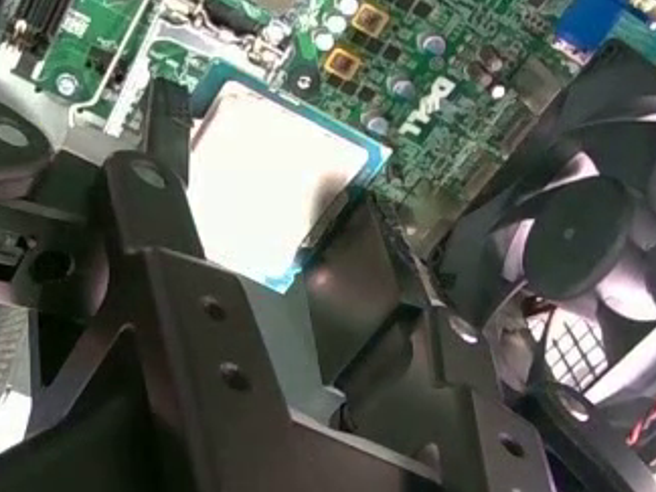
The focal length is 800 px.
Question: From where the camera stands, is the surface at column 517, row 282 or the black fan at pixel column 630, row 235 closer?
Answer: The black fan at pixel column 630, row 235 is in front.

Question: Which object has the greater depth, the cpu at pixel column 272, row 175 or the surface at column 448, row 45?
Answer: Probably the surface at column 448, row 45.

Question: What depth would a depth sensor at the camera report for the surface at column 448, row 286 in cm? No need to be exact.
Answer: 27cm from the camera.

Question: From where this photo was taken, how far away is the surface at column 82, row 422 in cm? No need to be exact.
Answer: 7cm from the camera.

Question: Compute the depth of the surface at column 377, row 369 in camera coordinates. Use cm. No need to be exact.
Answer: Somewhere near 13cm.

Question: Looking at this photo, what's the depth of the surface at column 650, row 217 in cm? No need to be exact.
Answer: 22cm or so.

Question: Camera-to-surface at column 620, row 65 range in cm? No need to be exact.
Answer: The depth is 24cm.

